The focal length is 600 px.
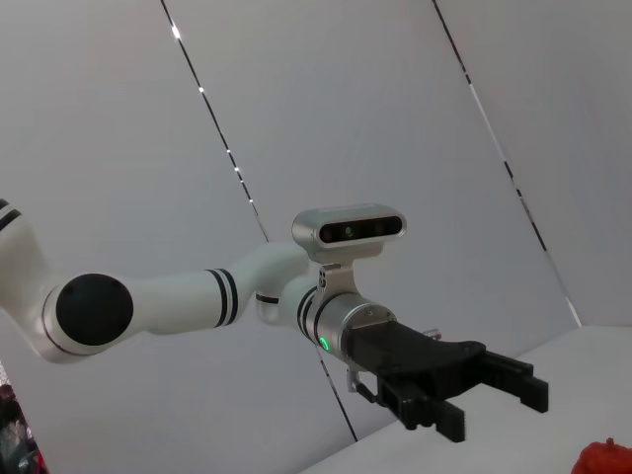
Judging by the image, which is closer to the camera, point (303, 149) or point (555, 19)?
point (555, 19)

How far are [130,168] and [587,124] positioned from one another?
2.092 feet

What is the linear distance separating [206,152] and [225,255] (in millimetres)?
159

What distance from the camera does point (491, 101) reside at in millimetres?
934

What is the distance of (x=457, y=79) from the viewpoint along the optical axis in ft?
3.147

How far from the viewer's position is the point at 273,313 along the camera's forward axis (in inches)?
23.92

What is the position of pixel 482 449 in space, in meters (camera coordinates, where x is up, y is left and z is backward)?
(-0.240, -0.181, -0.683)

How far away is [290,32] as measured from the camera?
3.051 feet

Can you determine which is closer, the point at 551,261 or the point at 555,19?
the point at 555,19

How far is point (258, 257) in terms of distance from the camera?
59.9 centimetres

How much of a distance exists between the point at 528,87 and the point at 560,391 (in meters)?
0.415

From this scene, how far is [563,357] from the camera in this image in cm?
86.1

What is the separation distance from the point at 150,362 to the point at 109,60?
45.5 centimetres

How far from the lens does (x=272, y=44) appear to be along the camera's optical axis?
0.927 m

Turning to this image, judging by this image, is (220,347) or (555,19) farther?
(220,347)

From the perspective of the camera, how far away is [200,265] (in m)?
0.902

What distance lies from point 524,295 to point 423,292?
0.546ft

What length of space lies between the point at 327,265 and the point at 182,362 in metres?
0.477

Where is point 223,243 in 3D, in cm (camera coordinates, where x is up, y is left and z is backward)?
(-0.8, 15.1, -90.9)

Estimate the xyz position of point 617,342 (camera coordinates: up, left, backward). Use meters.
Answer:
(-0.143, -0.405, -0.829)

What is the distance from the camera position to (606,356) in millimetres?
794
